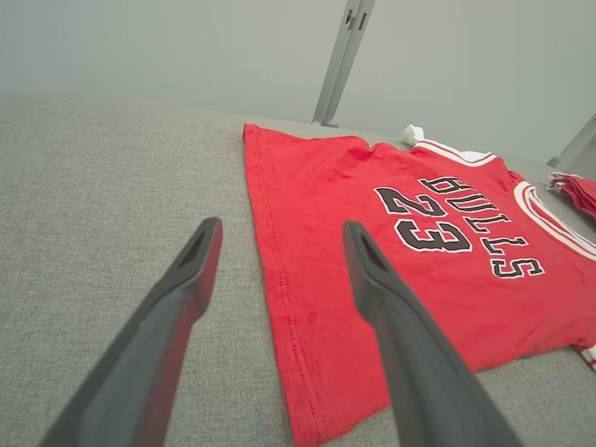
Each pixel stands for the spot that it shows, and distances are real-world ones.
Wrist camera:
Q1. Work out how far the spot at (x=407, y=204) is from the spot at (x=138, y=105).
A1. approx. 35.0cm

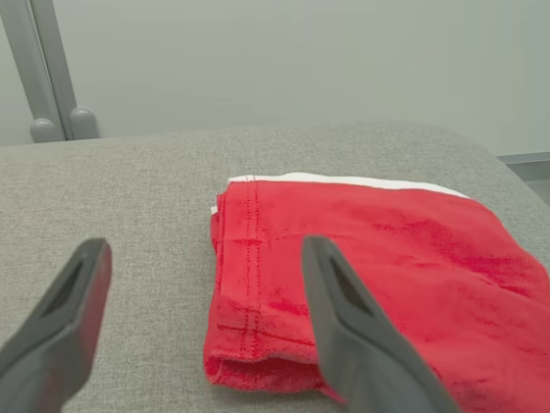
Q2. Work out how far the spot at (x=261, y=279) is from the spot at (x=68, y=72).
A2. approx. 56.8cm

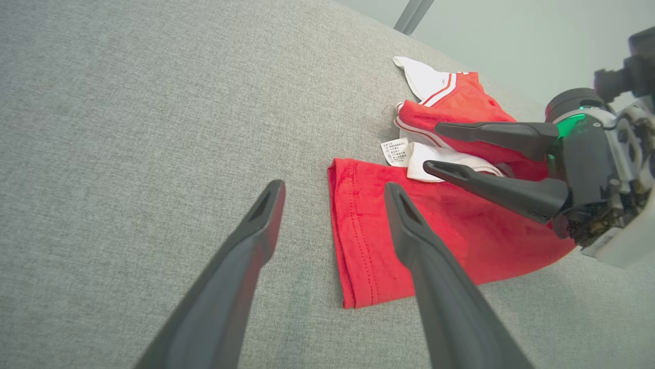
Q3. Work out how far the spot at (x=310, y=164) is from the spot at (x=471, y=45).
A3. approx. 78.3cm

